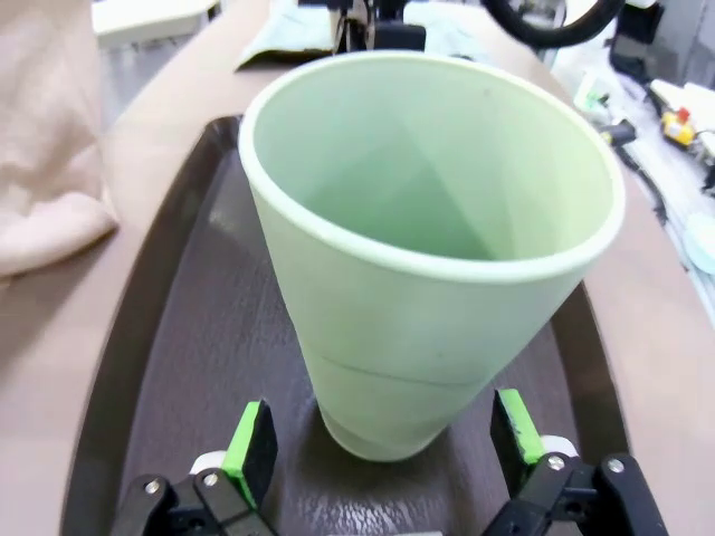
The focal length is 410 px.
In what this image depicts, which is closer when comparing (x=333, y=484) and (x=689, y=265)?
(x=333, y=484)

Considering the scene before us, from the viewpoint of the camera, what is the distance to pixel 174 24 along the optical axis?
841 mm

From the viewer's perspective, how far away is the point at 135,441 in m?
0.185

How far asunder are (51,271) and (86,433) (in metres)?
0.162

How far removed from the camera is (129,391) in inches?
7.76

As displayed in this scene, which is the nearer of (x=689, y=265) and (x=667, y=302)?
(x=667, y=302)

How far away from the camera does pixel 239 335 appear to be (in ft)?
0.756

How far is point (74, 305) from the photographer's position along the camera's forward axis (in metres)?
0.240

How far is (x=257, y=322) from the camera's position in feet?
0.778

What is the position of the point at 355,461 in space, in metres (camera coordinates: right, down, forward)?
(-0.001, 0.093, 0.187)

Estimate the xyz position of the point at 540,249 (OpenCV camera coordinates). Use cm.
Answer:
(5.1, -0.7, 10.7)

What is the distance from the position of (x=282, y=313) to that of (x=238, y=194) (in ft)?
0.398

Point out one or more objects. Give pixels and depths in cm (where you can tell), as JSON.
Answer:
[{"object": "tray", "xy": [167, 334], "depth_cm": 22.8}, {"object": "green cup", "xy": [430, 258]}]

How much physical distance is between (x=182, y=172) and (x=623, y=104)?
95.0 cm

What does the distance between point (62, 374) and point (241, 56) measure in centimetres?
46.9

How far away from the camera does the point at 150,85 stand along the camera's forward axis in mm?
459

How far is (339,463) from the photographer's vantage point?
7.35 inches

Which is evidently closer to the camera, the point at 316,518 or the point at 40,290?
the point at 316,518
